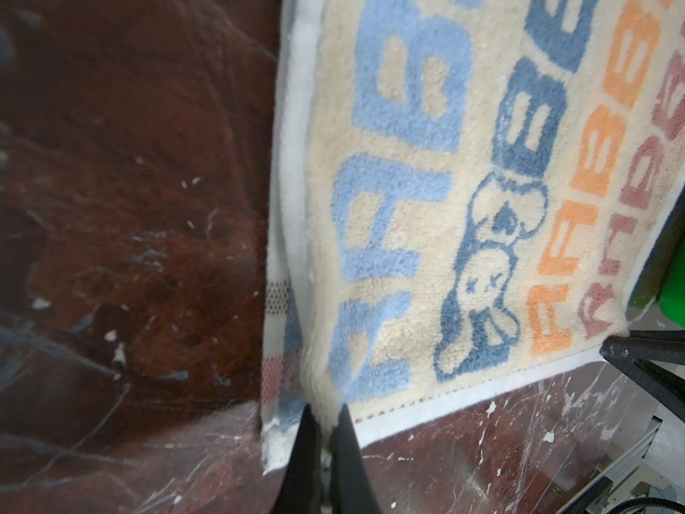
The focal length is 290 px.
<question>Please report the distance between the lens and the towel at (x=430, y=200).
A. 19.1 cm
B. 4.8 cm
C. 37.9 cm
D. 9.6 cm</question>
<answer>D</answer>
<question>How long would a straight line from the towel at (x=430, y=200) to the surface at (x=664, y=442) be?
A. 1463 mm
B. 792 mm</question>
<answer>B</answer>
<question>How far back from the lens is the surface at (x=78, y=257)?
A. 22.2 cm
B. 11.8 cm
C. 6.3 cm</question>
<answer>C</answer>
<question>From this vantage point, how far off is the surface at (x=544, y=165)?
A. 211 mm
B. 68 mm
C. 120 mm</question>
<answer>C</answer>
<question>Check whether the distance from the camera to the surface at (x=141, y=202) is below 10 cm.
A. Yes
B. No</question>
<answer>A</answer>
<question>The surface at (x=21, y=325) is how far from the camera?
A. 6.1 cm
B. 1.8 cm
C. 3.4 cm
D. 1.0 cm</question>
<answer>A</answer>
